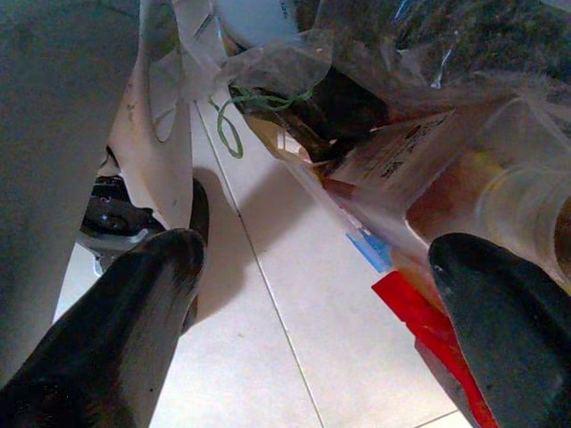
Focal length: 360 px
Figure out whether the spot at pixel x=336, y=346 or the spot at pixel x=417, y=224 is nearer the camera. spot at pixel x=417, y=224
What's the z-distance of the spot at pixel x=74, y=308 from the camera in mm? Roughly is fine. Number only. 65
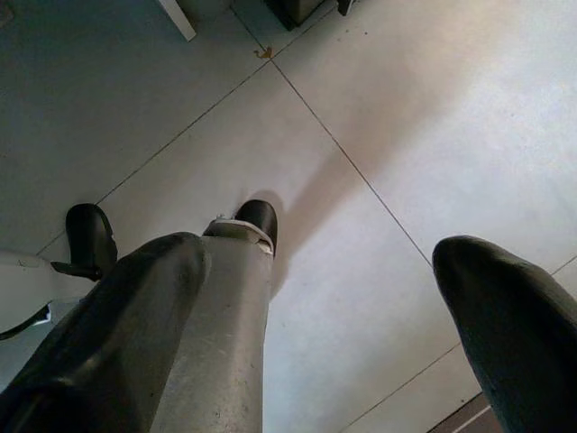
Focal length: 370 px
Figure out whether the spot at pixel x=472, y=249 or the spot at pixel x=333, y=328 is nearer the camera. spot at pixel x=472, y=249
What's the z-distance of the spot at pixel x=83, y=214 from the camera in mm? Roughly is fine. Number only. 581
